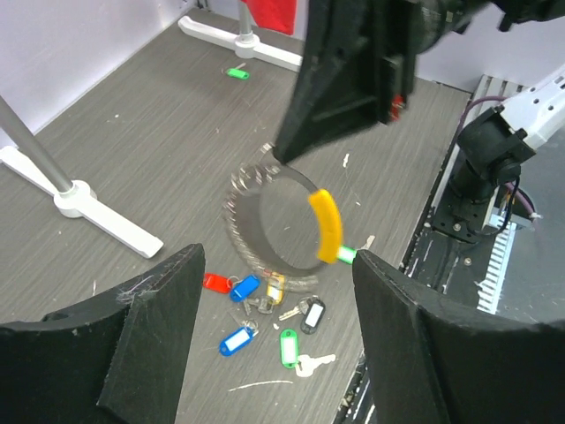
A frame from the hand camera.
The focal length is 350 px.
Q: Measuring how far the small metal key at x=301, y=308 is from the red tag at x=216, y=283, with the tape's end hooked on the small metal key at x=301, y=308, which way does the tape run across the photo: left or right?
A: left
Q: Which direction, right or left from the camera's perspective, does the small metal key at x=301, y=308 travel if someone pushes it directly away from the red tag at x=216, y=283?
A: right
